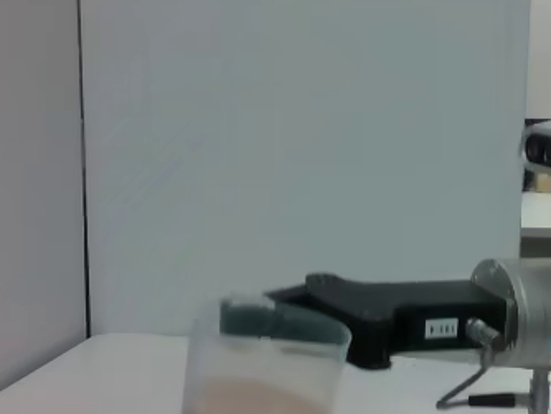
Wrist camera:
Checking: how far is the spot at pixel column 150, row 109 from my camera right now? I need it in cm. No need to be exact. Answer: 91 cm
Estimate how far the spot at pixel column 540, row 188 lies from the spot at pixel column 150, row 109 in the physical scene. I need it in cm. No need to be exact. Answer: 130 cm
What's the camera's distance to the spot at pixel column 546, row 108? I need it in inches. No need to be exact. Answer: 100 in
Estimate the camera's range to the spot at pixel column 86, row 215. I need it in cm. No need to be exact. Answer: 94 cm
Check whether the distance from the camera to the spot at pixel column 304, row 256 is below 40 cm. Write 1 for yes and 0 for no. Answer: 0
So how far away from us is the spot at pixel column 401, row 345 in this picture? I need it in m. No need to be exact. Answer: 0.51 m
